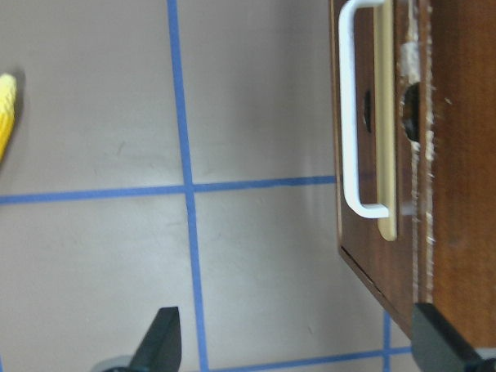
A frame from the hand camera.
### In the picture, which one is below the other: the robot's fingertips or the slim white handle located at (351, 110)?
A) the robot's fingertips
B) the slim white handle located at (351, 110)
A) the robot's fingertips

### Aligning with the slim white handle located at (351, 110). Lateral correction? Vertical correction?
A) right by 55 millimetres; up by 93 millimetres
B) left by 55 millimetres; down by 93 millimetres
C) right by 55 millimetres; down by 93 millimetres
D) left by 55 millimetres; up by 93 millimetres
A) right by 55 millimetres; up by 93 millimetres

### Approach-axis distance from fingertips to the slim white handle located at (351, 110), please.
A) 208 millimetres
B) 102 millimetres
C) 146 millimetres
C) 146 millimetres

